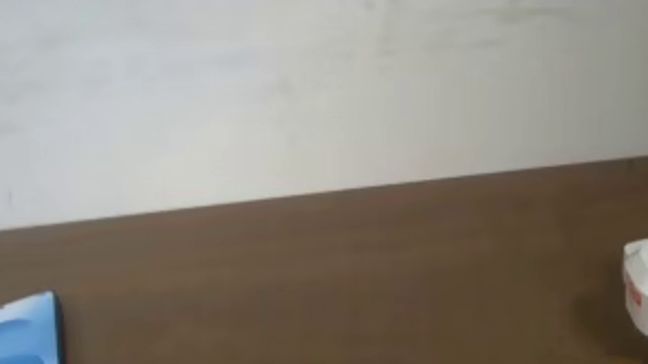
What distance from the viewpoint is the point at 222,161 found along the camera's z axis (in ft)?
2.079

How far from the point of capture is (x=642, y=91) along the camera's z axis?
0.572 meters

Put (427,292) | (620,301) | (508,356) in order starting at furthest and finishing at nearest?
1. (427,292)
2. (620,301)
3. (508,356)

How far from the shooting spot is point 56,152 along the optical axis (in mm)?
645

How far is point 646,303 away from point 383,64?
0.318 m

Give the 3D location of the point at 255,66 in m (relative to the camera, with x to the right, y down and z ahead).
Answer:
(-0.053, -0.092, 0.599)

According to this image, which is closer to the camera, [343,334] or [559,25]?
[343,334]

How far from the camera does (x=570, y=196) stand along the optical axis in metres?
0.547

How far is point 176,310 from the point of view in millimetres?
491

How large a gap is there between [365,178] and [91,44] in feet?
0.813

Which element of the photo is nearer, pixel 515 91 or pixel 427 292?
pixel 427 292

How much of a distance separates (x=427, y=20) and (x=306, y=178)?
0.169 metres

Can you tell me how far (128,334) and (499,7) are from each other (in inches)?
14.41

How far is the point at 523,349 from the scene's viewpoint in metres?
0.384

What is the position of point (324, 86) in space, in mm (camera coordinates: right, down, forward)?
(2, -77, 600)

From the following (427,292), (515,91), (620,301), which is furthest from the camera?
(515,91)

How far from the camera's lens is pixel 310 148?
62.1 centimetres

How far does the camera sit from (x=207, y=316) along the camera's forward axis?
1.568ft

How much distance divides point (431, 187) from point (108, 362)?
298mm

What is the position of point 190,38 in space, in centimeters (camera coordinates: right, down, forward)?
(-10.5, -11.3, 59.5)

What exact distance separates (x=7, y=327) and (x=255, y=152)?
0.241 metres

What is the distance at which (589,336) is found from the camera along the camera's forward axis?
0.383m

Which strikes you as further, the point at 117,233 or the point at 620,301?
the point at 117,233
